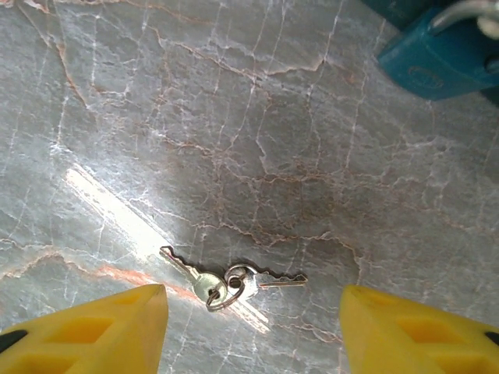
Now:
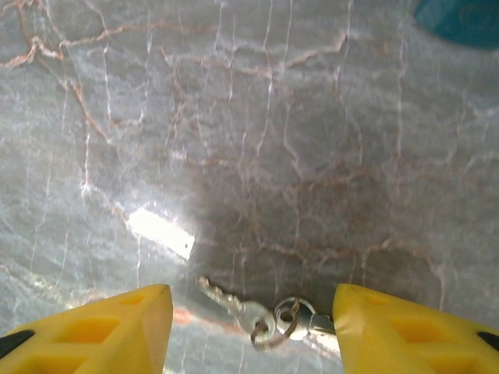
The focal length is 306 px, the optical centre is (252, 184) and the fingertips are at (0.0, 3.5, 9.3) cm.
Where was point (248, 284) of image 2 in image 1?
[205, 255]
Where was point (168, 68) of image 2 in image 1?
[160, 51]
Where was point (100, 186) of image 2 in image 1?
[72, 149]
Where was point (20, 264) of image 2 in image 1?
out of view
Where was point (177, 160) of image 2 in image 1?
[156, 137]
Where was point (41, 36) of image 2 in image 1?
out of view
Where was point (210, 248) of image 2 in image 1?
[174, 221]
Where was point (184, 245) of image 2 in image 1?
[151, 215]
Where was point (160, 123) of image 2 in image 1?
[144, 100]
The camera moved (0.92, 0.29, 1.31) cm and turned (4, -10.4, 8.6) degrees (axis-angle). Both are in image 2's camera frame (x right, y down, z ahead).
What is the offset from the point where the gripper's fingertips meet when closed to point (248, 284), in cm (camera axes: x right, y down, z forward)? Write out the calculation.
Same point in image 1: (205, 255)
Lens distortion: small
Without the rotation = (205, 255) rotated by (-4, 10.4, -8.6) degrees = (273, 279)
Parallax in x = 273 - 248 = 25 px
Pixels from centre = 273 - 252 = 21 px
Depth = (focal length · move right - pixels from centre · move ahead) / parallax = (306 · 0.92 - 21 · 1.31) / 25 = (281.52 - 27.51) / 25 = 254.01 / 25 = 10.2 cm
Right of the camera = (x - centre x) · depth / focal length = (248 - 252) · 10.2 / 306 = -0.1 cm
Down from the camera = (y - centre y) · depth / focal length = (284 - 184) · 10.2 / 306 = 3.3 cm
Offset = (right, down, depth) - fingertips = (-0.1, 3.3, 10.2) - (0.0, 3.5, 9.3) = (-0.1, -0.2, 0.9) cm
Between the fingers? maybe
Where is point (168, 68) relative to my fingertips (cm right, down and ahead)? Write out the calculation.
Same point in image 1: (160, 51)
Lens distortion: small
Without the rotation = (160, 51) rotated by (-4, 10.4, -8.6) degrees = (204, 91)
Parallax in x = 204 - 168 = 36 px
Pixels from centre = 204 - 252 = -48 px
Depth = (focal length · move right - pixels from centre · move ahead) / parallax = (306 · 0.92 - (-48) · 1.31) / 36 = (281.52 - (-62.88)) / 36 = 344.4 / 36 = 9.6 cm
Right of the camera = (x - centre x) · depth / focal length = (168 - 252) · 9.6 / 306 = -2.6 cm
Down from the camera = (y - centre y) · depth / focal length = (68 - 184) · 9.6 / 306 = -3.6 cm
Offset = (right, down, depth) - fingertips = (-2.6, -3.6, 9.6) - (0.0, 3.5, 9.3) = (-2.6, -7.1, 0.3) cm
Between the fingers? no
